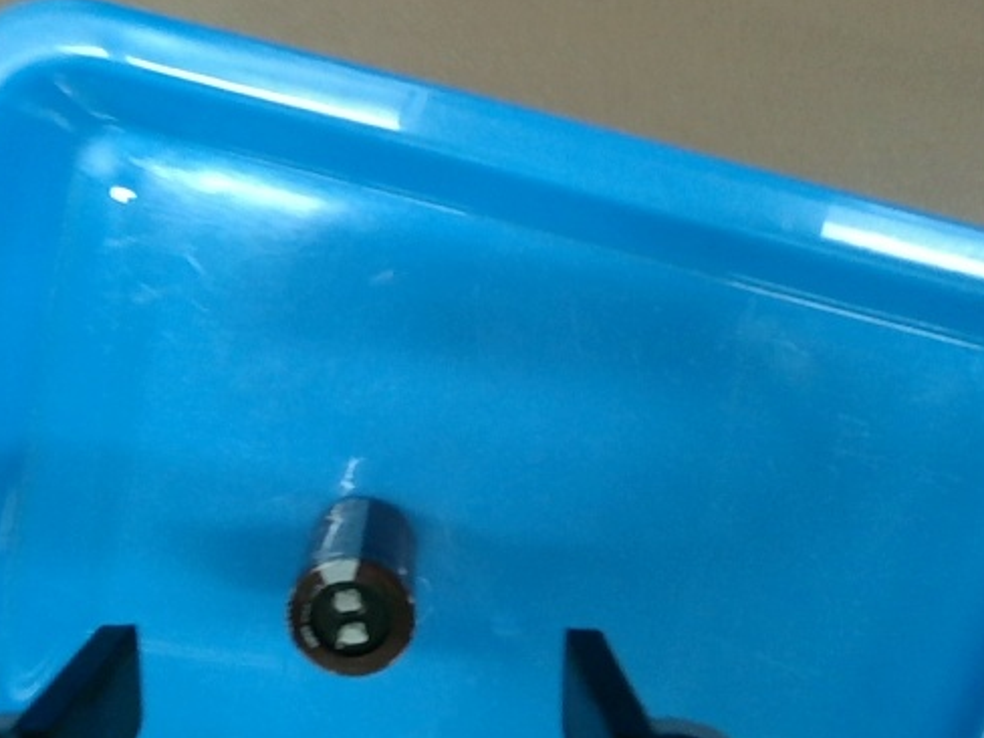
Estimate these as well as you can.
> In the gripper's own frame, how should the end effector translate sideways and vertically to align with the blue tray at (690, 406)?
Right 8.8 cm, up 5.2 cm
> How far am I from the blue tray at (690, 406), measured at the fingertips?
11.4 cm
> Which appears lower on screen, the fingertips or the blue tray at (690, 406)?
The fingertips
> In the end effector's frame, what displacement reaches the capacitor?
Left 0.1 cm, up 1.1 cm, forward 1.5 cm
